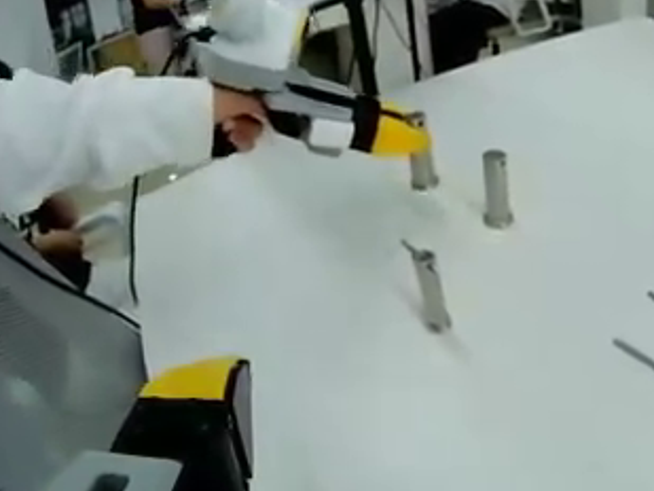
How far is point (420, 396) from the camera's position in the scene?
257mm

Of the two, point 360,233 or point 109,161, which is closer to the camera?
point 109,161

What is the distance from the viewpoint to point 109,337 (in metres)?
0.344

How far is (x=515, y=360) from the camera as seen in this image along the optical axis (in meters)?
0.253

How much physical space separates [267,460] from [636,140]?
46.8 centimetres

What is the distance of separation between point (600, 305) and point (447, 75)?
54.0cm

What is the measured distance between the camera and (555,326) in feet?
0.857

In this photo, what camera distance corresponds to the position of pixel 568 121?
46.6cm

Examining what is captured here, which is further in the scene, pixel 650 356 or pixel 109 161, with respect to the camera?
pixel 109 161

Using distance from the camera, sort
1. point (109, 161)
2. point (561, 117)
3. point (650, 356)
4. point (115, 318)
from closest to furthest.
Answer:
point (650, 356)
point (109, 161)
point (115, 318)
point (561, 117)

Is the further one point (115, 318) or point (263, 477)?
point (115, 318)

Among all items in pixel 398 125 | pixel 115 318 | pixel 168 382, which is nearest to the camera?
pixel 168 382

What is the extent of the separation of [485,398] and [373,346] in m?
0.085

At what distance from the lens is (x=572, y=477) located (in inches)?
7.25

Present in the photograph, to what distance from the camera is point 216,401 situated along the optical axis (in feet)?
0.421

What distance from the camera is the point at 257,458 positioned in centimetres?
25.4

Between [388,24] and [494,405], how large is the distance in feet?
6.815

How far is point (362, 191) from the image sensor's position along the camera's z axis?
457 millimetres

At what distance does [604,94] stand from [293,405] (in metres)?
0.556

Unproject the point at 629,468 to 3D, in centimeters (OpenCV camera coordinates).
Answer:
(14.0, 12.5, 17.3)

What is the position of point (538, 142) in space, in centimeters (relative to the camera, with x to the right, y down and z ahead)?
(23.2, -11.2, 44.6)

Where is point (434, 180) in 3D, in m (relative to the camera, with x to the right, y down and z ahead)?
(0.105, -0.063, 0.426)

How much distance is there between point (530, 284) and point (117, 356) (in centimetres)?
33.0
